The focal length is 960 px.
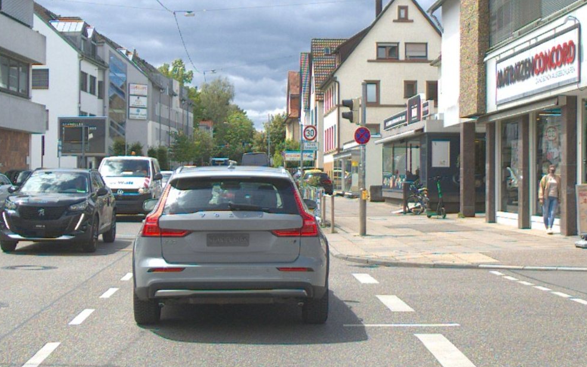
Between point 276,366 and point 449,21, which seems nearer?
point 276,366

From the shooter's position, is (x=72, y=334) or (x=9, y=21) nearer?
(x=72, y=334)

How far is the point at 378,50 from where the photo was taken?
219 ft

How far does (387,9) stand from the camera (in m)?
66.4

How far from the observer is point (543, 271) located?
14.3 m

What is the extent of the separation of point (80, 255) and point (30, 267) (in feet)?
7.38

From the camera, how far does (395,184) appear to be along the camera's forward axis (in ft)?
136

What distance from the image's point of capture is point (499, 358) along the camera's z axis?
7.56 meters

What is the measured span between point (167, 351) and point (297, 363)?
117cm

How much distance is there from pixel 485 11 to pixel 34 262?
50.7 ft

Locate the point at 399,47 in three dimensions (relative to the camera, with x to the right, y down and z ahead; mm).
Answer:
(7311, -8956, 66485)

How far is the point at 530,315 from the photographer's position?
9693mm

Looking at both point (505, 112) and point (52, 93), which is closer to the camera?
point (505, 112)

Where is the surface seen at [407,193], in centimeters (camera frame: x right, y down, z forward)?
(407, 34, 3456)

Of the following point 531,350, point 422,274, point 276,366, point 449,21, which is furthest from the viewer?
point 449,21

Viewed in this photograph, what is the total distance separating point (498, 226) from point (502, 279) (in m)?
11.8

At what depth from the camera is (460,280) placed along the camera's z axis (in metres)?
13.1

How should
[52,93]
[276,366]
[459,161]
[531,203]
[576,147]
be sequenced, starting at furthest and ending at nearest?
[52,93]
[459,161]
[531,203]
[576,147]
[276,366]

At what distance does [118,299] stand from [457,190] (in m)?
24.4

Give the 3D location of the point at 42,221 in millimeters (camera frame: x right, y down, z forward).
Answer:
(-4683, 668, 17796)

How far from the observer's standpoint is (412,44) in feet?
219

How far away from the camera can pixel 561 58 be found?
20295 millimetres

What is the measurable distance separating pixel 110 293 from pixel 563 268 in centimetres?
698
